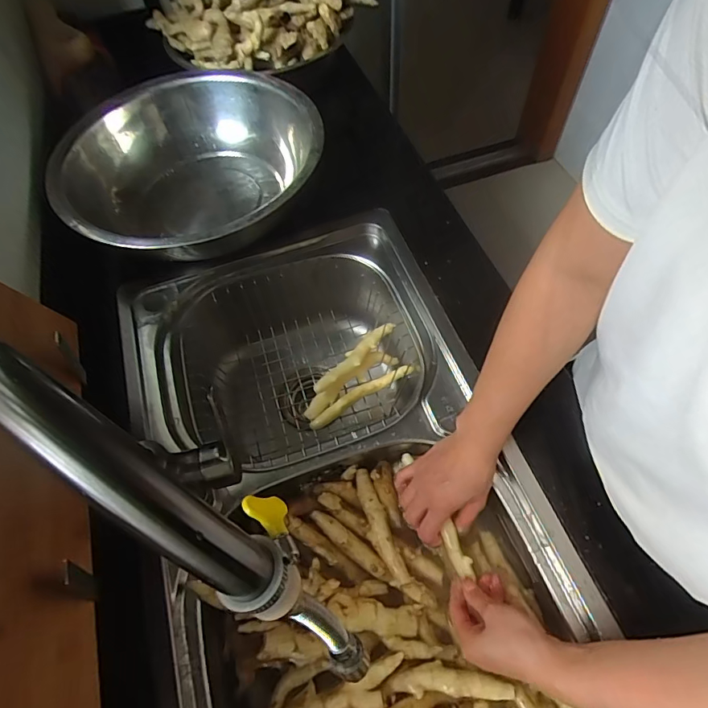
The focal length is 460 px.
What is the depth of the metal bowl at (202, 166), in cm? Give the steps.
Edges: (46, 166), (316, 166)
Real size ~ 40.8 cm
Apparent size = 316 - 46 = 270 px
Distance = focal length * real size / apparent size = 460 * 40.8 / 270 = 69.5 cm
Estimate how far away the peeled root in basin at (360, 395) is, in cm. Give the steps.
Edges: (310, 427), (411, 365)
Real size ~ 16.7 cm
Apparent size = sqrt((411 - 310)**2 + (427 - 365)**2) = 119 px
Distance = focal length * real size / apparent size = 460 * 16.7 / 119 = 64.6 cm
